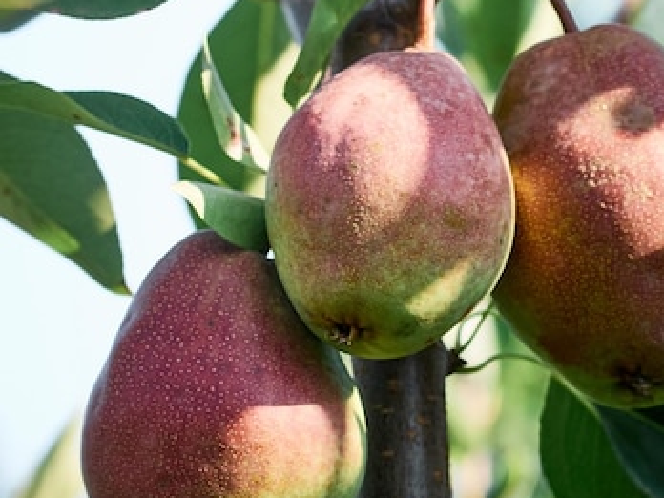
- Tell me the distance between the pear at (628, 216) and the tree branch at (415, 378).
1. 7 cm
2. 35 cm
3. 16 cm
- 1
